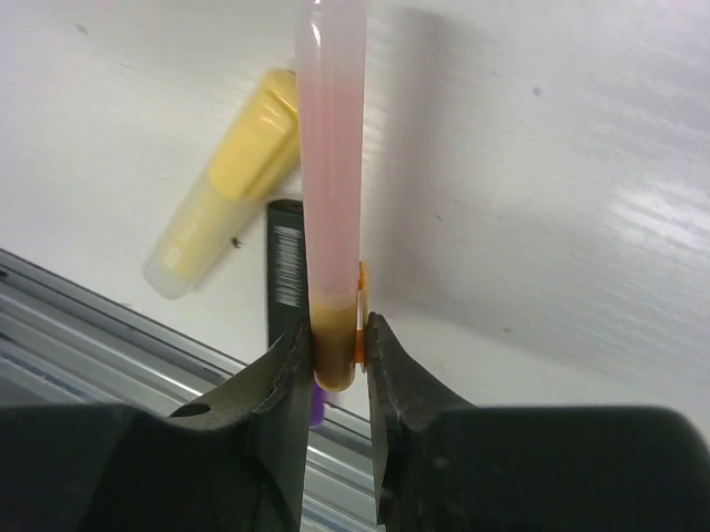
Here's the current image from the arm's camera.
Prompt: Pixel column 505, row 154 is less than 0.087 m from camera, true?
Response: No.

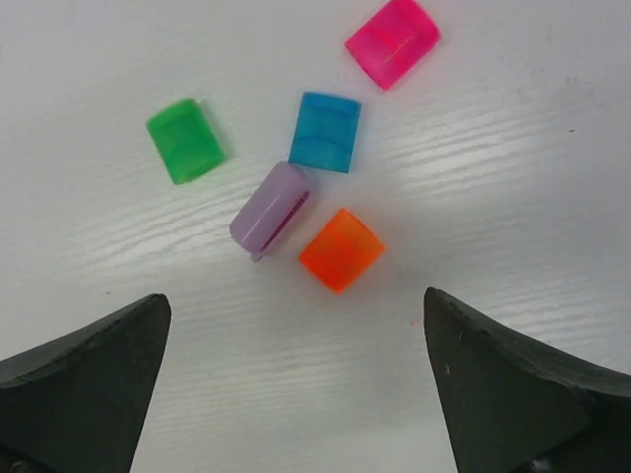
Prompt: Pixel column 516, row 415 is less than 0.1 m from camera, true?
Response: Yes.

